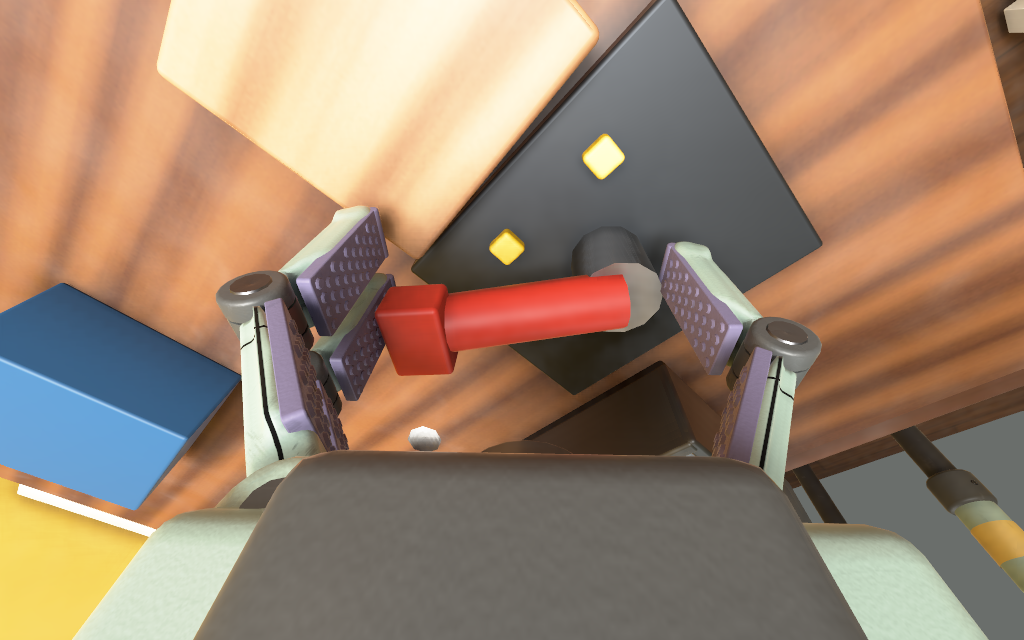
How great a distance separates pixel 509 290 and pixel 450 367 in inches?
1.39

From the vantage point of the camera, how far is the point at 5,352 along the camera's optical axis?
0.572 feet

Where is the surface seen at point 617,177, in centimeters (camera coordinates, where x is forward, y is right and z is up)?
(14.7, 4.1, 5.6)

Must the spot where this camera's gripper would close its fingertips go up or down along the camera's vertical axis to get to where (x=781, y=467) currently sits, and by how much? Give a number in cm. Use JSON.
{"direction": "down", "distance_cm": 4.2}

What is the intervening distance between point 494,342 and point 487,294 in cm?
1.7

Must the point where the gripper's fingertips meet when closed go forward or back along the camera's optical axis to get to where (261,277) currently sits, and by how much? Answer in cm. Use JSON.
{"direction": "back", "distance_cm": 4.5}

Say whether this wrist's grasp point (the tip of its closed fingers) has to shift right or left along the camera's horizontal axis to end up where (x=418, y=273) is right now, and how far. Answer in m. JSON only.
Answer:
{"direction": "left", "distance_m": 0.049}

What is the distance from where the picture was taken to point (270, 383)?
0.062 meters

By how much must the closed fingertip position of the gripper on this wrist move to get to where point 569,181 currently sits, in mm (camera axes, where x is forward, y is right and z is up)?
(17, 18, 40)

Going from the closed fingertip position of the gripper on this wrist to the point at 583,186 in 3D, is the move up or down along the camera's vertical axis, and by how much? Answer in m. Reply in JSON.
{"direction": "up", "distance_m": 0.038}

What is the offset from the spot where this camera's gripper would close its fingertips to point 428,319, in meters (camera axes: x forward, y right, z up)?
(-0.009, -0.032, -0.015)

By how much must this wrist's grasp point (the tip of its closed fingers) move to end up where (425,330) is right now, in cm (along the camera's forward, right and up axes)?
(-0.6, -3.4, -1.9)

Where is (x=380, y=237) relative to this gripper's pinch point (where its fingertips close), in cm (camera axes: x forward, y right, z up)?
(-0.2, -5.0, 1.3)

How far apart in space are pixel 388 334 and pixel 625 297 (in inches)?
3.27

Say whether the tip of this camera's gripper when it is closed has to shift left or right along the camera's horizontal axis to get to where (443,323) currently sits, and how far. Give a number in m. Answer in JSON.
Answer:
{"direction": "left", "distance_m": 0.028}

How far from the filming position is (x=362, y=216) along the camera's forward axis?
119 mm

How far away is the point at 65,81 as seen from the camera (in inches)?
5.79

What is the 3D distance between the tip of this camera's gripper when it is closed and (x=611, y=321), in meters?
0.035

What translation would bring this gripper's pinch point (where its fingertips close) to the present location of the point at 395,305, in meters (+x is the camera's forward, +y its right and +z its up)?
(-0.007, -0.043, -0.011)

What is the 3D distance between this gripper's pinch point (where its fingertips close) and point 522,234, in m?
0.038
